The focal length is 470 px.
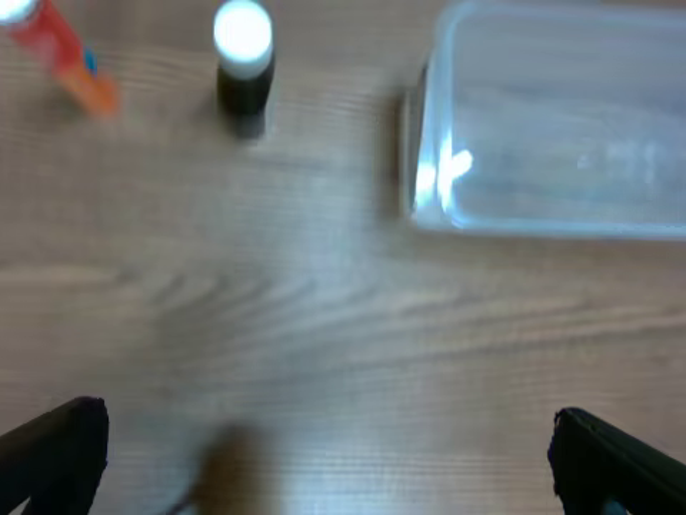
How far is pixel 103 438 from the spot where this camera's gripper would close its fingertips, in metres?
0.045

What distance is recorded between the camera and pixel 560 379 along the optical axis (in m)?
0.370

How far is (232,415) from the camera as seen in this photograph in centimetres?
32.8

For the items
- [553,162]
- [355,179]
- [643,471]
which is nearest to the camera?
[643,471]

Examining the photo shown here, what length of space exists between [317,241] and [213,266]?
77 millimetres

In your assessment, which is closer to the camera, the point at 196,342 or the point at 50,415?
the point at 50,415

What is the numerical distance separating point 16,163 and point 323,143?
0.701 ft

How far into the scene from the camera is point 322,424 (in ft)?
1.109

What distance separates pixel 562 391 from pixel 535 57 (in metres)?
0.266

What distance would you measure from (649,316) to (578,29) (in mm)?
238

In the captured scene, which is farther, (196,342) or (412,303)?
(412,303)

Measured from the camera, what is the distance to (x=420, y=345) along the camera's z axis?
1.155 ft

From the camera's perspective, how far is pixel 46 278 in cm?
31.0

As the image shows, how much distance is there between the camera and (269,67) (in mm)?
250

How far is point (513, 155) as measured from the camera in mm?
369

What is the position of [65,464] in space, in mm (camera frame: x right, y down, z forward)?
(-49, 36, 79)

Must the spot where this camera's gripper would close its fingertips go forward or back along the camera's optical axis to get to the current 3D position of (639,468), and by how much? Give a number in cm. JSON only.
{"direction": "back", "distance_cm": 2.4}

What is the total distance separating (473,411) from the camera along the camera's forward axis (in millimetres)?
357

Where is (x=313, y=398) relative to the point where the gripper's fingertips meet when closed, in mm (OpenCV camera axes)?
(-17, 69, 243)

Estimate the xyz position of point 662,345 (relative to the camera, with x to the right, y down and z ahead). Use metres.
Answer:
(0.262, 0.072, 0.386)

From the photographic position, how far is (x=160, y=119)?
12.82 inches

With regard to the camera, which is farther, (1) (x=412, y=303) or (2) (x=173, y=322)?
(1) (x=412, y=303)

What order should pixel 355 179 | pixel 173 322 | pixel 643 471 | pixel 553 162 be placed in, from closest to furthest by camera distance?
pixel 643 471 → pixel 173 322 → pixel 355 179 → pixel 553 162

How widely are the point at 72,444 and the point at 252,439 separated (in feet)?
0.876

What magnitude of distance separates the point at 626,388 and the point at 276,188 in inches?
12.64

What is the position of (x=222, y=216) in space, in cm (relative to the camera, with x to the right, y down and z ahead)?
(-8.7, -2.9, 33.1)

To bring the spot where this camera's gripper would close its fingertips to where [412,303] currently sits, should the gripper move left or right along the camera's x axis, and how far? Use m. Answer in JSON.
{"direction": "right", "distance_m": 0.056}
